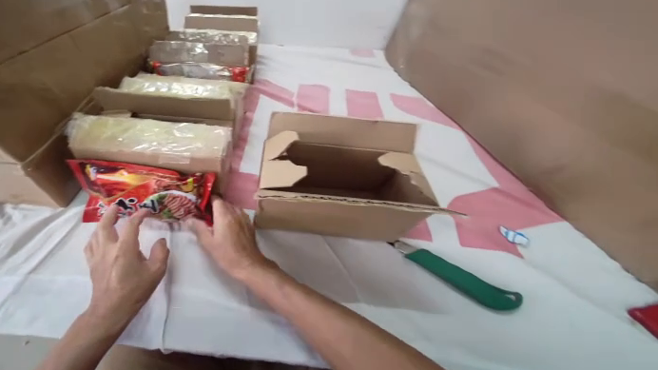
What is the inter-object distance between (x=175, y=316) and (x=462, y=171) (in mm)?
565

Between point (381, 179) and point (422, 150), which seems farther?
point (422, 150)

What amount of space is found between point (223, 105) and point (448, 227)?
42.6 cm

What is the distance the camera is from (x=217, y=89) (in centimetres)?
45.7

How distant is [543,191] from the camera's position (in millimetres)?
632

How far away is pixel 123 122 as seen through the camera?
13.55 inches

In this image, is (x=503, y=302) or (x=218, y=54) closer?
(x=503, y=302)

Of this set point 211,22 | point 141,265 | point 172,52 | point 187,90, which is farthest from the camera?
point 211,22

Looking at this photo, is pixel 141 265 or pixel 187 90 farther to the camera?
pixel 187 90

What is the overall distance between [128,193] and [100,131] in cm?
12.0

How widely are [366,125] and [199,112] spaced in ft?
0.790

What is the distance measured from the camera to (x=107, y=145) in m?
0.338

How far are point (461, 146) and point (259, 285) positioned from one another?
54.8 centimetres

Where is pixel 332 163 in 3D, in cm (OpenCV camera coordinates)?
(0.5, -3.9, 43.5)

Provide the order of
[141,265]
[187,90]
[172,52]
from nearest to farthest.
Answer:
[141,265]
[187,90]
[172,52]

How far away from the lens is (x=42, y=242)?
369 millimetres

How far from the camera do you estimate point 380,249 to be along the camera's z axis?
495 mm

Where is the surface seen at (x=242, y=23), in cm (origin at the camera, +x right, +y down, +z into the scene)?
(-21.9, -57.5, 70.1)

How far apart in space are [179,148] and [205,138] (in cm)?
3.9

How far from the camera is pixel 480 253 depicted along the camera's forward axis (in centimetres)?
53.2

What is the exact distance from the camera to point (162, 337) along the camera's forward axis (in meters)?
0.349

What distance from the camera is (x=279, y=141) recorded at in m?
0.381

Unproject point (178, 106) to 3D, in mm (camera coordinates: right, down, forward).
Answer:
(-212, -146, 381)
